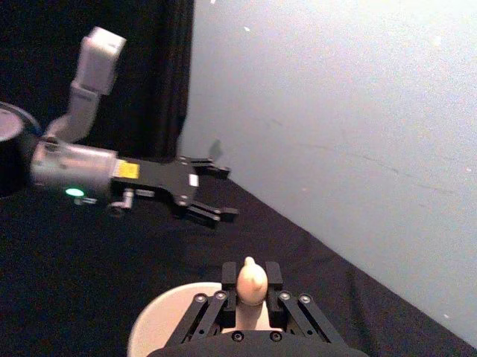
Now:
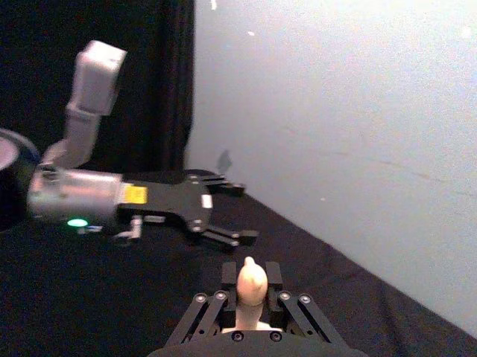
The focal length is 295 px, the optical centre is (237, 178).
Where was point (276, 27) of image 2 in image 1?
[270, 25]
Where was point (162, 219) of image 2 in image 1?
[152, 193]
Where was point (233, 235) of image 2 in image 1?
[216, 211]
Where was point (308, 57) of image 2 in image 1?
[298, 56]
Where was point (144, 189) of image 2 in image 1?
[137, 166]
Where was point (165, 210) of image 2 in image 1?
[155, 185]
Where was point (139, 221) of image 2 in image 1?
[130, 193]
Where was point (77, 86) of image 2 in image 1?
[81, 67]
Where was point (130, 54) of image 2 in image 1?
[129, 42]
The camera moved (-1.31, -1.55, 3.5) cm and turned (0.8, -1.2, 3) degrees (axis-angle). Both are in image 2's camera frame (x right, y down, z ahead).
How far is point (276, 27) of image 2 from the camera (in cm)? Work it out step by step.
Same point in image 1: (270, 25)
Lens distortion: small
With the camera's turn undone = (270, 25) rotated by (-0.8, 1.2, -3) degrees = (268, 28)
Shift in x = 268 - 276 = -8 px, too small to triangulate
Estimated depth ≈ 60.5 cm
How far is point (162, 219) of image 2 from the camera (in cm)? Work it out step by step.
Same point in image 1: (152, 193)
Lens distortion: small
With the camera's turn undone = (152, 193) rotated by (-0.8, 1.2, -3) degrees = (160, 201)
Shift in y = 201 - 219 = -18 px
Pixels from centre = 201 - 178 = 23 px
Depth = (focal length × move down - pixels from centre × move ahead) / shift = (295 × (-1.55) - 23 × 3.5) / (-18) = (-457.25 - 80.5) / (-18) = -537.75 / (-18) = 29.9 cm
